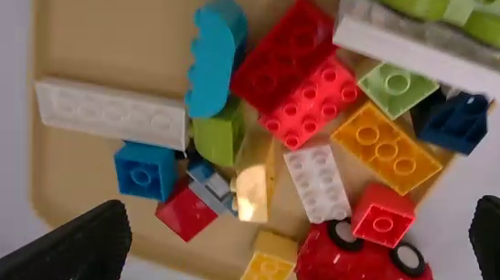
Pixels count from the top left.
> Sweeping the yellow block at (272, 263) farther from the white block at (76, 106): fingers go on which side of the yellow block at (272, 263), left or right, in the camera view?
Left.
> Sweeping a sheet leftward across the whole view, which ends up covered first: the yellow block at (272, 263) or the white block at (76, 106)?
The yellow block.
